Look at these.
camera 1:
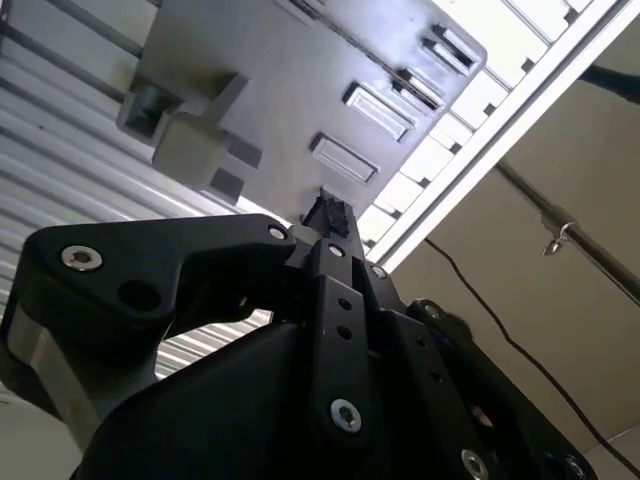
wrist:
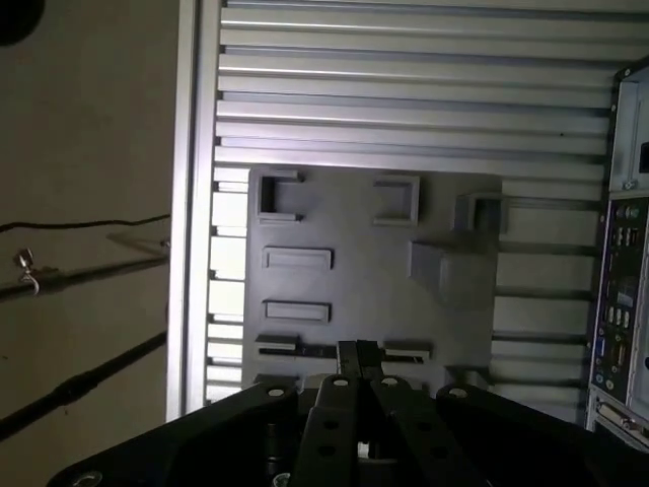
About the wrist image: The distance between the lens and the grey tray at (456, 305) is 21.0 centimetres.
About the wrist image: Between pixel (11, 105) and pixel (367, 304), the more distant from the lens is pixel (11, 105).
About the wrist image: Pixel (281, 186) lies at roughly 34.6 centimetres from the camera.
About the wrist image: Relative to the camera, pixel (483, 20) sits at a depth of 33.6 centimetres.
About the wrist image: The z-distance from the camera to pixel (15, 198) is 116.9 centimetres.
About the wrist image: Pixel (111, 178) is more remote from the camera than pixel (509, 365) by 79.1 centimetres.
